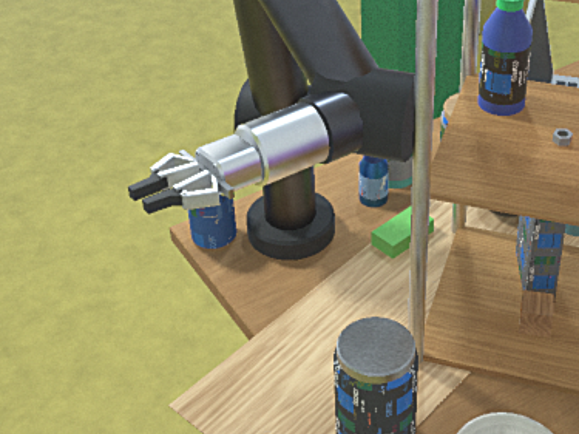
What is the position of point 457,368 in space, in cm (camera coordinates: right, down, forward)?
(20.4, 18.2, 121.3)

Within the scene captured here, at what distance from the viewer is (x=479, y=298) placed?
1286mm

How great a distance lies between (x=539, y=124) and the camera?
114.0cm

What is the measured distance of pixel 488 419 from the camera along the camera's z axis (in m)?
1.130

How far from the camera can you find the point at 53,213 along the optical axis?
2887 millimetres

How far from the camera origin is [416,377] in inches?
41.46

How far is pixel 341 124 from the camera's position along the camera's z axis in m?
1.002

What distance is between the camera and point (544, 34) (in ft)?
5.221

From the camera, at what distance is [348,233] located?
4.636 feet

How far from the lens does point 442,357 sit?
3.985 feet

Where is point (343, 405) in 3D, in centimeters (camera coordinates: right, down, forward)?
(5.8, 19.8, 106.7)

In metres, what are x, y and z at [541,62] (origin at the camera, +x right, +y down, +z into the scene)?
(0.403, -0.246, 1.558)
